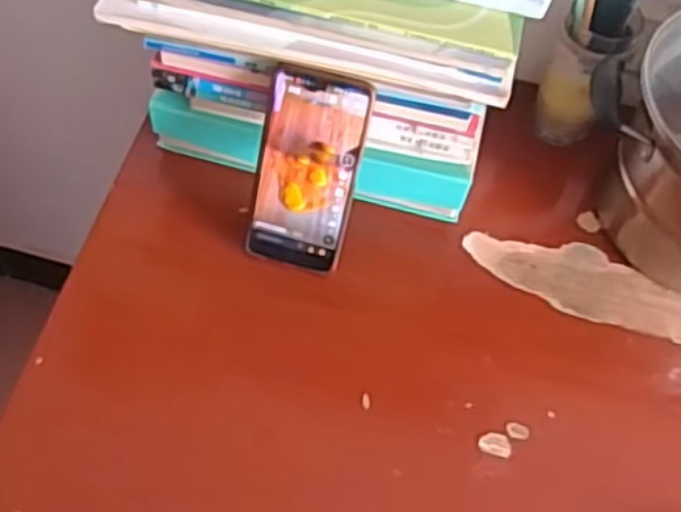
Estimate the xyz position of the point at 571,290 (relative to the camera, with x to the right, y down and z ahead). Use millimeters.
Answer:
(192, 28, 686)

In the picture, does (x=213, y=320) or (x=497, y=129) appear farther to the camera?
(x=497, y=129)

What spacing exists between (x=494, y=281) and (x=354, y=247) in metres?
0.120

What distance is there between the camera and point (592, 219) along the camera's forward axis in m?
0.720

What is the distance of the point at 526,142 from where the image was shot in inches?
32.16

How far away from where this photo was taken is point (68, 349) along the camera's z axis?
0.615m

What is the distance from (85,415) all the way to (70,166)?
81.6 cm

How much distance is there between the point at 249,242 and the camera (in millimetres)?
663

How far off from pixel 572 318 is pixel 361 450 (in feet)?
0.691

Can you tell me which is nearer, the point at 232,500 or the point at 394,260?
the point at 232,500

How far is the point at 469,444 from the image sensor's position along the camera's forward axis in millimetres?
609

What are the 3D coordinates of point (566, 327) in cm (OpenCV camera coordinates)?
(18.3, 5.8, 66.9)

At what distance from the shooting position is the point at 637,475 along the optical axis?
609mm

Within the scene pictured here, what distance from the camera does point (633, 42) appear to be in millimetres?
672

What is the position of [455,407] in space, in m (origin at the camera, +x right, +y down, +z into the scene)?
(0.087, 0.115, 0.623)

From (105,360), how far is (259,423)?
0.128 metres

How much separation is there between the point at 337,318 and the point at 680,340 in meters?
0.278

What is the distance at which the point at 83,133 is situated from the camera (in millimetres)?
1263

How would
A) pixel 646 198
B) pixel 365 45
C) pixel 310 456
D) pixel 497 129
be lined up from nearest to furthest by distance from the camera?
pixel 365 45, pixel 310 456, pixel 646 198, pixel 497 129

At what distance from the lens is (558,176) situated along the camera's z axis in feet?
2.711

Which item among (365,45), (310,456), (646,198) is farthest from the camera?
(646,198)

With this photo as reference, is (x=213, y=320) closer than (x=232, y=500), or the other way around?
(x=232, y=500)

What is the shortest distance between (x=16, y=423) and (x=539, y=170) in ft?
1.790
